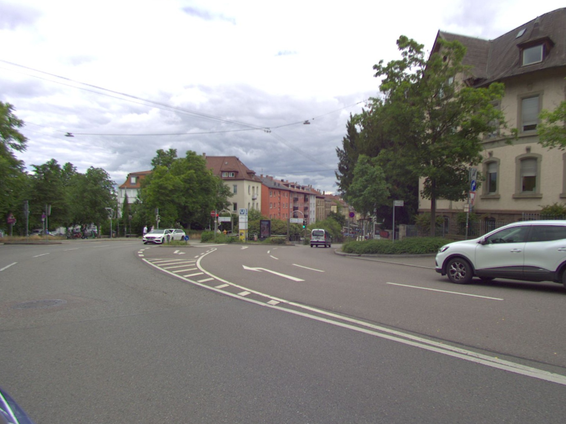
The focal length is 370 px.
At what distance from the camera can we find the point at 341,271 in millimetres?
13237

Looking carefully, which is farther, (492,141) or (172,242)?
(172,242)

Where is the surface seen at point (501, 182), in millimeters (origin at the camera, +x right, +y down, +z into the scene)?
(13794, -1797, 22992)

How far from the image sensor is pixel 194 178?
55.6 meters

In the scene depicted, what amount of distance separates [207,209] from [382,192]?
38.0m

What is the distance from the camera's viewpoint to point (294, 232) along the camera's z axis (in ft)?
151

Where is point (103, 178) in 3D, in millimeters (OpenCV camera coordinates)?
(-23207, -4296, 49827)

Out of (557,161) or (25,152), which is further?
(25,152)

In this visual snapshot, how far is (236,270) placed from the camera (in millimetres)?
13351

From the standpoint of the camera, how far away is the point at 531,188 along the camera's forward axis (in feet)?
87.2

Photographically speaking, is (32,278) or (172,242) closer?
(32,278)

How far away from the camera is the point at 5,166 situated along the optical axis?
24.8 metres

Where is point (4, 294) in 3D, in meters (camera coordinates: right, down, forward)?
(-6.10, 1.76, 8.50)

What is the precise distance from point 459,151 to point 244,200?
6329 cm

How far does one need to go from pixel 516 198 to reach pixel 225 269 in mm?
18512

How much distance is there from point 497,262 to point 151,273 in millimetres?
10089

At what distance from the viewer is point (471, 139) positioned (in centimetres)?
1900

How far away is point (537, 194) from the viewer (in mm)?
21316

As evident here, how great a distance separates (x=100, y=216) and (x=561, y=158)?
48924mm

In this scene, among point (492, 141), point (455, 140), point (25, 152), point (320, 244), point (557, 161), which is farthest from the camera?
point (320, 244)

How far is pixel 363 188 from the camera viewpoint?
80.9ft

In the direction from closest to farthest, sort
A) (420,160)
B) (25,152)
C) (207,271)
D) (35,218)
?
(207,271) → (420,160) → (25,152) → (35,218)

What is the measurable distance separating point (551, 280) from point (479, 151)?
1241 centimetres
